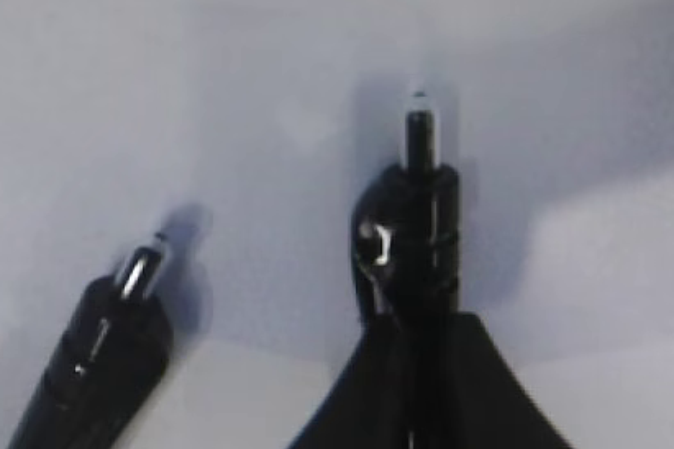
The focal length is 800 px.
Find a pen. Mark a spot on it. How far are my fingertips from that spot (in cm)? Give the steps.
Where the fingertips would meet: pixel (418, 339), depth ≈ 12.1 cm
Pen: pixel (112, 356), depth ≈ 11.8 cm
Forward = object depth - fingertip depth = 11.8 - 12.1 = -0.3 cm
Right of the fingertips ≈ -4.5 cm
Down from the fingertips ≈ 0.2 cm
Distance = sqrt(forward^2 + right^2 + down^2) = sqrt((-0.3)^2 + (-4.5)^2 + 0.2^2) = 4.5 cm
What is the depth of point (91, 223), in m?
0.12
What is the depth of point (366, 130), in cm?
11.5
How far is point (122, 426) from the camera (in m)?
0.13
